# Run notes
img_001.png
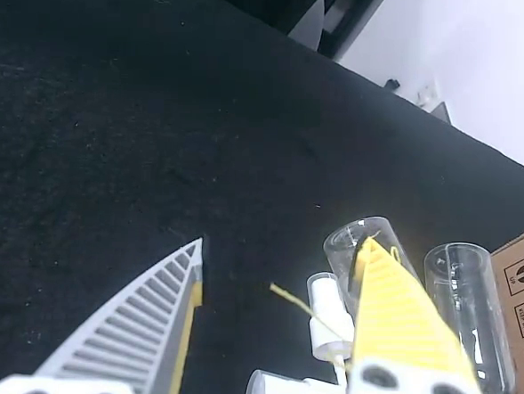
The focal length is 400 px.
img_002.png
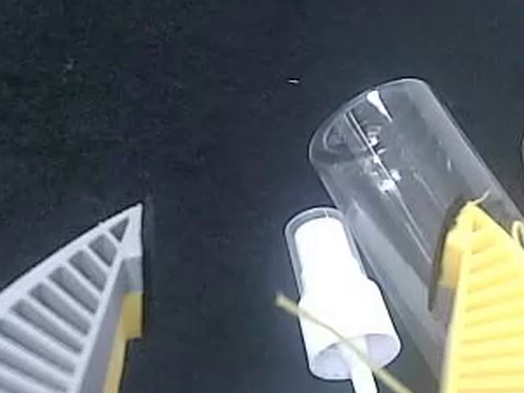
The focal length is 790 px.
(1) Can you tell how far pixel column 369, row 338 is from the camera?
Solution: roughly 194 millimeters
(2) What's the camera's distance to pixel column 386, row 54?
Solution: roughly 286 millimeters
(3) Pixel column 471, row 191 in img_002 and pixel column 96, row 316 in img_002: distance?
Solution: roughly 130 millimeters
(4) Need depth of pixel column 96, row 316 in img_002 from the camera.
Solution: roughly 105 millimeters
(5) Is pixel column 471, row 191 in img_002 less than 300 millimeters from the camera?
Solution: yep
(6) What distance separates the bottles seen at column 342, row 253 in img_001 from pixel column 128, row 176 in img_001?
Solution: roughly 124 millimeters
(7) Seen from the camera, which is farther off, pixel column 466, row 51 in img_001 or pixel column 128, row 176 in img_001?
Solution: pixel column 466, row 51 in img_001
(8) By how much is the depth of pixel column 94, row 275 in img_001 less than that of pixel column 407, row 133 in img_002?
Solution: 34 millimeters
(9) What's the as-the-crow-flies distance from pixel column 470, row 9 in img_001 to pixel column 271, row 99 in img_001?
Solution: roughly 1484 millimeters
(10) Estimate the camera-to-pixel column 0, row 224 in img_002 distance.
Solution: roughly 200 millimeters
